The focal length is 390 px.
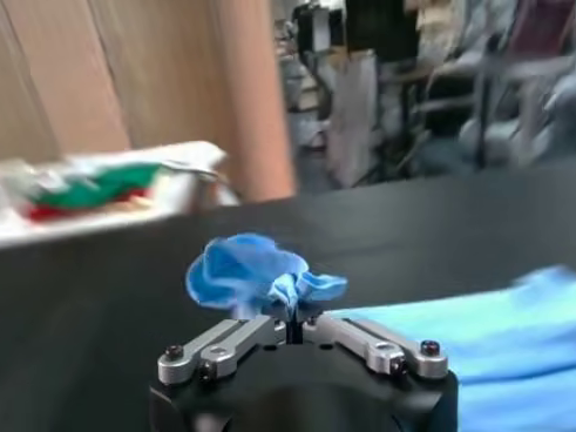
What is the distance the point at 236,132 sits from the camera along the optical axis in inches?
75.61

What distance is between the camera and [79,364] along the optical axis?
1.132ft

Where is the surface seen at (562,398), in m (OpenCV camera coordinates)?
(0.174, 0.116, 0.248)

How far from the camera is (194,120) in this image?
1.788m

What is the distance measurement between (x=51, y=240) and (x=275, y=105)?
1.027m

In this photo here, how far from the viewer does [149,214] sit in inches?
25.81

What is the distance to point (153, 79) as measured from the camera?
164.2cm

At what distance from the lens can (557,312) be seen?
1.004 feet

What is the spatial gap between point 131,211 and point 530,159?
177.2 cm

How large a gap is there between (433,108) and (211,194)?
3.242 metres

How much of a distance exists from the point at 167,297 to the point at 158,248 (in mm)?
129

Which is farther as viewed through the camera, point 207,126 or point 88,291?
point 207,126

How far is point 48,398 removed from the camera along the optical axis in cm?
31.4

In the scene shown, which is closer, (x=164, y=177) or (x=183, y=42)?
(x=164, y=177)

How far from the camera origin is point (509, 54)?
5.910ft

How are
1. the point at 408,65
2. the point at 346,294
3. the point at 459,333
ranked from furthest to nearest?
1. the point at 408,65
2. the point at 346,294
3. the point at 459,333

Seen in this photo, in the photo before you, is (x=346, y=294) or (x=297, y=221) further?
(x=297, y=221)

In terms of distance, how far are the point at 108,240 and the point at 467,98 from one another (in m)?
3.805

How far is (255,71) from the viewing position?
1520 mm

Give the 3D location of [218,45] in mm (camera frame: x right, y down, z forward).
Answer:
(-318, -780, 1749)

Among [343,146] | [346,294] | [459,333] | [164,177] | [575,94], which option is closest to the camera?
[459,333]

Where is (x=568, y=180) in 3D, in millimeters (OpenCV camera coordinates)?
(389, -50, 544)

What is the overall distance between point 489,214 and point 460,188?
8.8 cm
